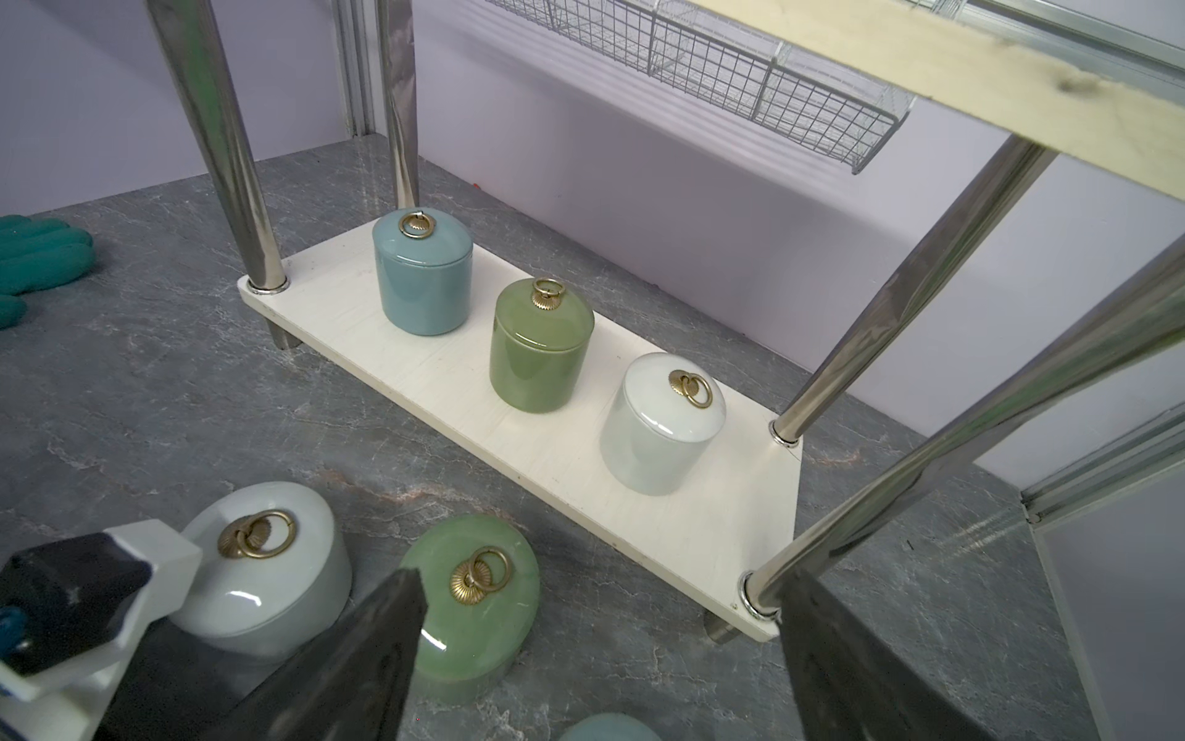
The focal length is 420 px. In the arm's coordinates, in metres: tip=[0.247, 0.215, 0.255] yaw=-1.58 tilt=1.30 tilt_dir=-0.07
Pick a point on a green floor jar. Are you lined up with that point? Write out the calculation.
Green floor jar: at (474, 615)
Where the gripper would land if it went straight down: below the picture
Gap right in the picture ≈ -0.031 m
Gap up in the picture ≈ 0.041 m
Picture right, in the arm's axes = (cos(yaw), sin(yaw)) = (cos(-1.58), sin(-1.58)) = (-0.009, -1.000)
Picture up, in the arm's axes = (-sin(yaw), cos(yaw)) = (1.000, -0.009)
Move = gap right × picture right + gap up × picture up = -0.031 × (-0.009, -1.000) + 0.041 × (1.000, -0.009) = (0.041, 0.031) m
New position = tip + move = (0.247, 0.215) + (0.041, 0.031) = (0.288, 0.246) m
Length of the move = √(0.041² + 0.031²) = 0.051 m
Lined up (within 0.02 m)? 0.051 ≥ 0.02, so no
